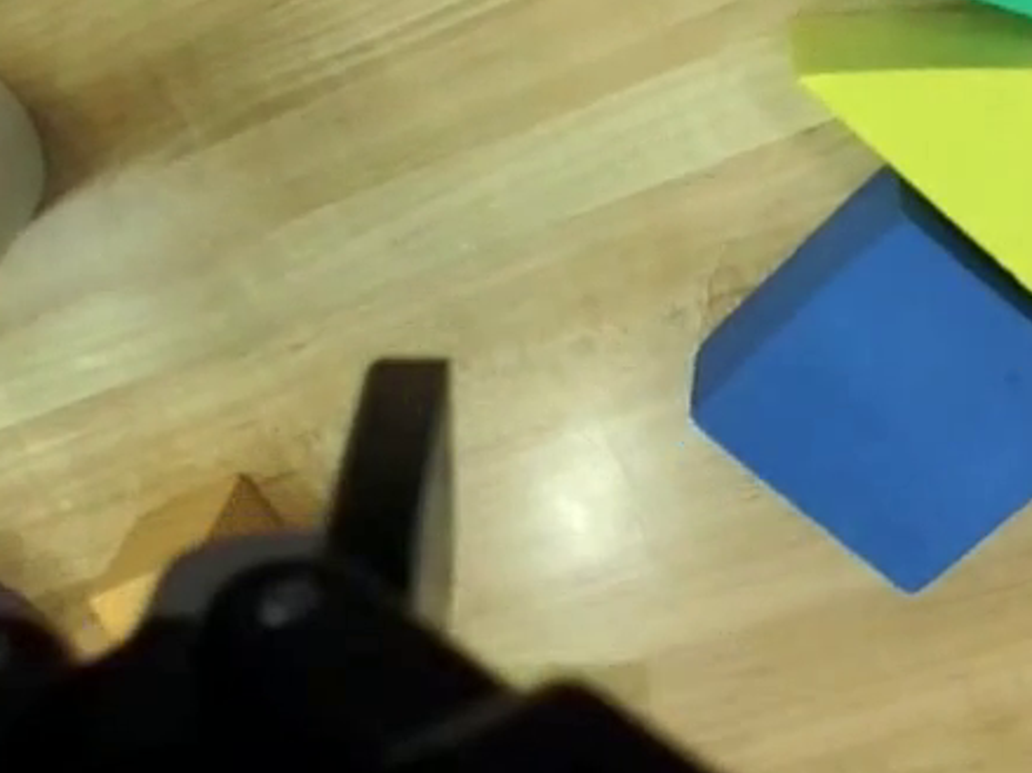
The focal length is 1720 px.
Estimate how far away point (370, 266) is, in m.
0.45
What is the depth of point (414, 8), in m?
0.42
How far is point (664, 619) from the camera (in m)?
0.49
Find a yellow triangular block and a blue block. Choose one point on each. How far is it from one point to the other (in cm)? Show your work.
Yellow triangular block: pixel (990, 102), depth ≈ 37.3 cm
Blue block: pixel (906, 395), depth ≈ 40.6 cm
Offset in the image plane ≈ 6.8 cm
Depth offset = 40.6 − 37.3 = 3.3 cm
Straight-line distance = √(offset in the image plane² + depth offset²) = √(6.8² + 3.3²) = 7.6 cm
